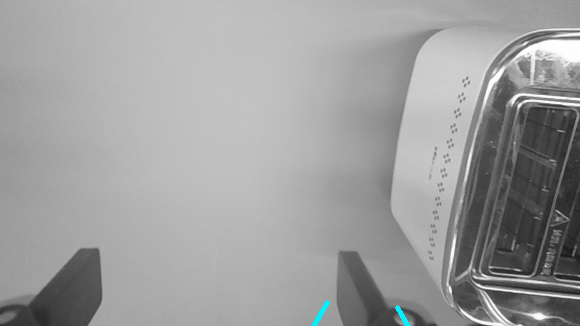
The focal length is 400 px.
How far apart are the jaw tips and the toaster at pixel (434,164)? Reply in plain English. The gap between the jaw tips and the toaster at pixel (434,164) is about 27.1 cm.
